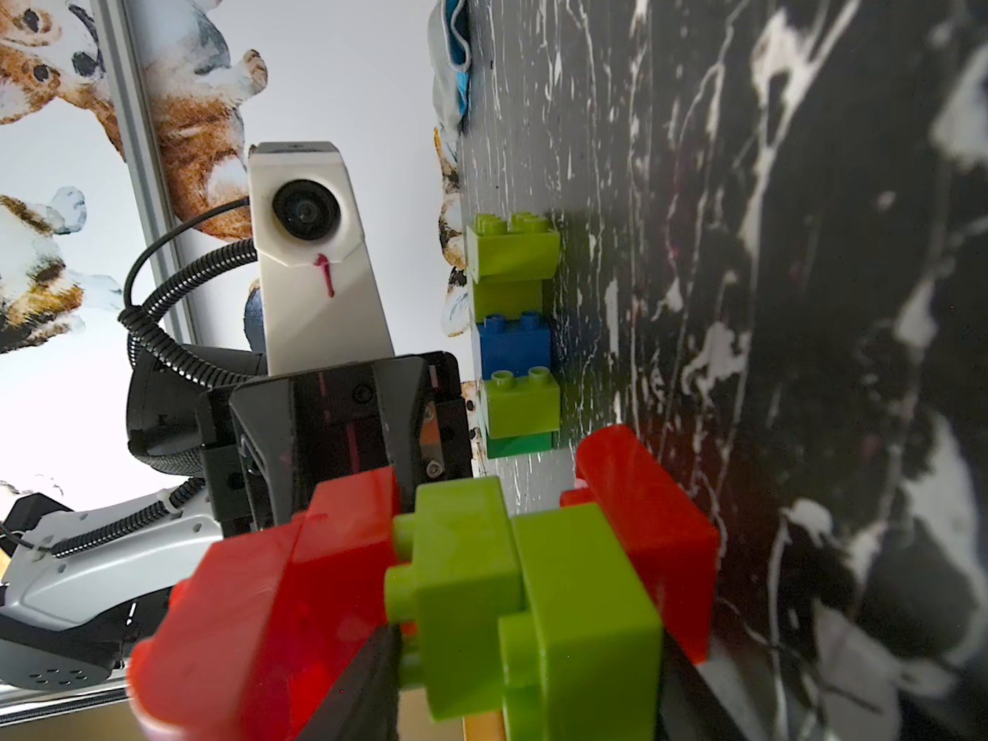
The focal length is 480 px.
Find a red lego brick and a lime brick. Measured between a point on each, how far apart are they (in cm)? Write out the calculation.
Red lego brick: at (668, 537), depth: about 8.2 cm
Lime brick: at (581, 644), depth: about 6.6 cm
Difference across the image: about 1.9 cm
Depth difference = 8.2 - 6.6 = 1.6 cm
Distance = sqrt(difference across the image^2 + depth difference^2) = sqrt(1.9^2 + 1.6^2) = 2.5 cm
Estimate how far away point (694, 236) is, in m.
0.080
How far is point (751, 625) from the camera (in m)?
0.076
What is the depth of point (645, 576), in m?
0.081
